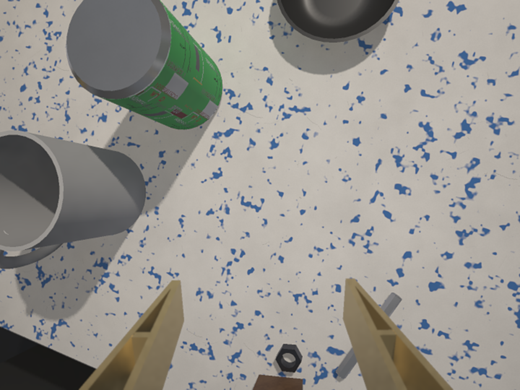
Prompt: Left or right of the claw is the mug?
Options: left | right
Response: left

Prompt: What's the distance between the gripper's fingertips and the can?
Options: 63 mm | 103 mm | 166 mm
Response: 166 mm

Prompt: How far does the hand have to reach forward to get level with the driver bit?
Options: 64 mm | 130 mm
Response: 130 mm

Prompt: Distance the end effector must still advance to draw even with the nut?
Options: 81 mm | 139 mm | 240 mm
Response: 139 mm

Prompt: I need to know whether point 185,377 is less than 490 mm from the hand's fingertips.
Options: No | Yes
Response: Yes

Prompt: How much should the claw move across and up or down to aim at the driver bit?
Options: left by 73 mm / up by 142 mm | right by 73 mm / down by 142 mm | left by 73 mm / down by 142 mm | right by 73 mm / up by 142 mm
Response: right by 73 mm / down by 142 mm

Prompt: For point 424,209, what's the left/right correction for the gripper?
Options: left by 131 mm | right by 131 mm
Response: right by 131 mm

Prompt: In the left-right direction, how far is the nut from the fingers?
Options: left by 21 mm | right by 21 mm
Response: right by 21 mm

